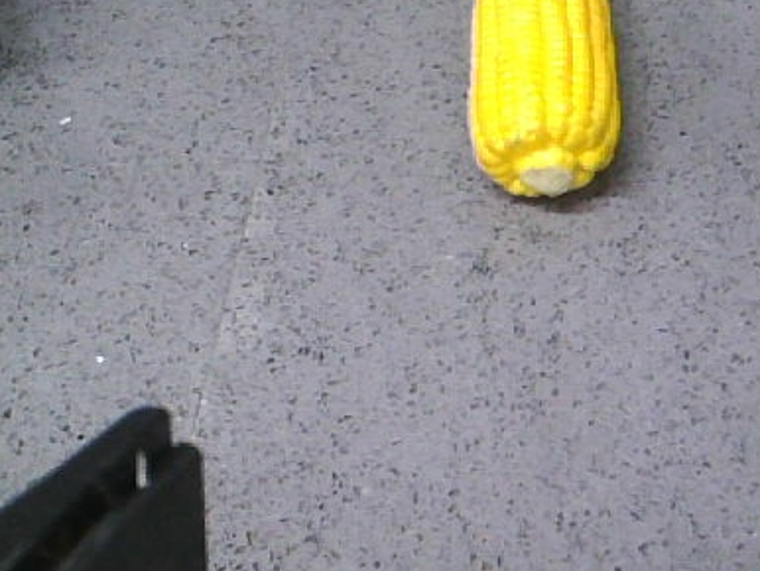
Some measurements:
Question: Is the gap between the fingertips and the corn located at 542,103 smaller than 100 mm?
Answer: No.

